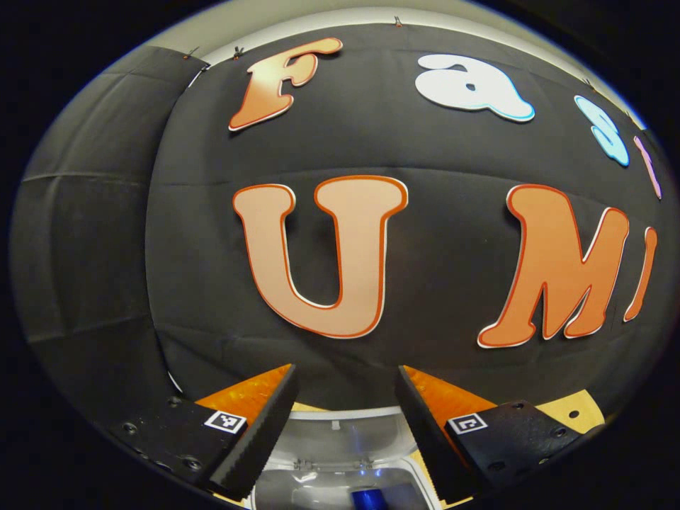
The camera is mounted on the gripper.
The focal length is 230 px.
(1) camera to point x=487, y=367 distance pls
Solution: Roughly 33.8 centimetres.
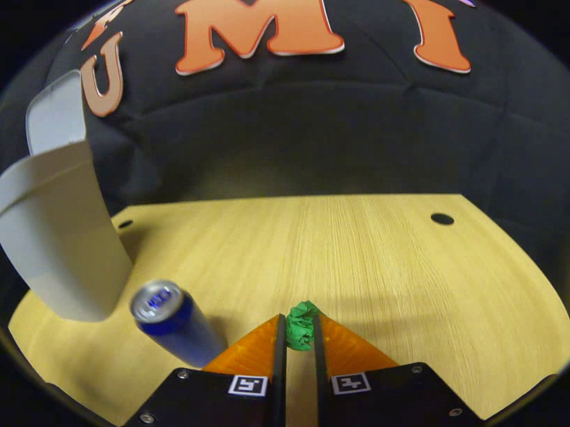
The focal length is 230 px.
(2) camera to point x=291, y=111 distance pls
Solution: Roughly 41.7 centimetres.
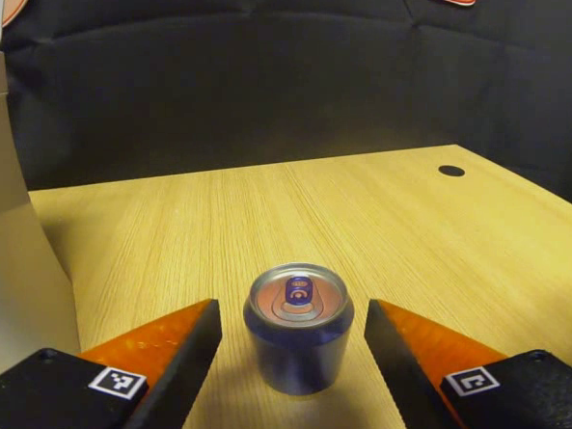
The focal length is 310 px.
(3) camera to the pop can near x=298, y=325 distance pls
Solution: Roughly 14.5 centimetres.
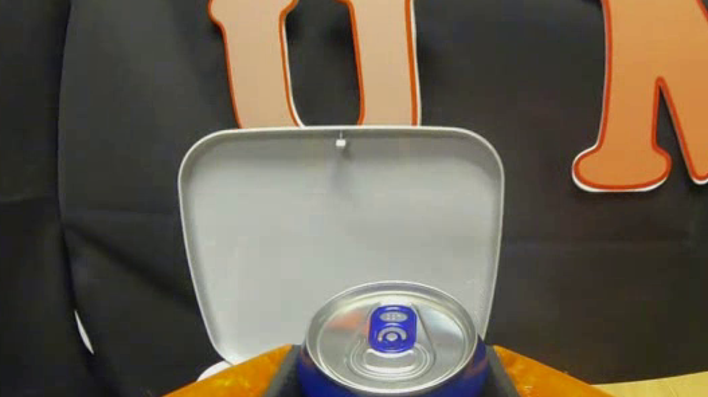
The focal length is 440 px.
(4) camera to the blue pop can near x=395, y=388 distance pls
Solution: Roughly 11.4 centimetres.
